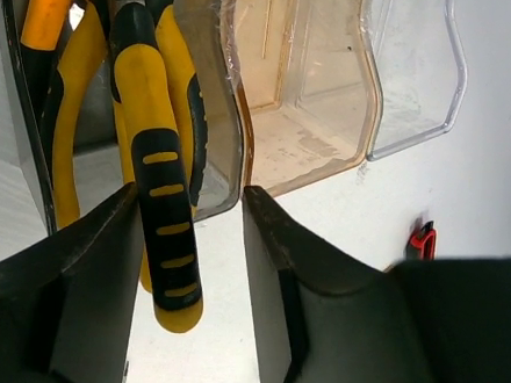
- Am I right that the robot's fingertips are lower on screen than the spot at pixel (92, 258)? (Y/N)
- N
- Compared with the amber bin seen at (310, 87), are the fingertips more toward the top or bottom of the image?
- bottom
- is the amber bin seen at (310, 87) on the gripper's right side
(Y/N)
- Y
